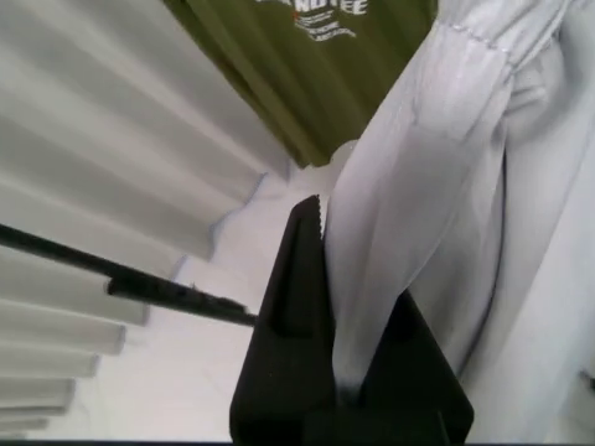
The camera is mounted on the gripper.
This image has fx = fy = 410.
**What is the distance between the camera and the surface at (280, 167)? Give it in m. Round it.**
1.4

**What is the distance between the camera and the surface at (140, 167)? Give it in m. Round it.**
1.2

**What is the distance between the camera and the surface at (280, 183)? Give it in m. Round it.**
1.5

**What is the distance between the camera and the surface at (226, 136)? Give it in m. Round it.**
1.2

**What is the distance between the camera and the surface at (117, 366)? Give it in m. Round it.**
1.6

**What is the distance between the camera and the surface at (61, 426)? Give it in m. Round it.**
1.6

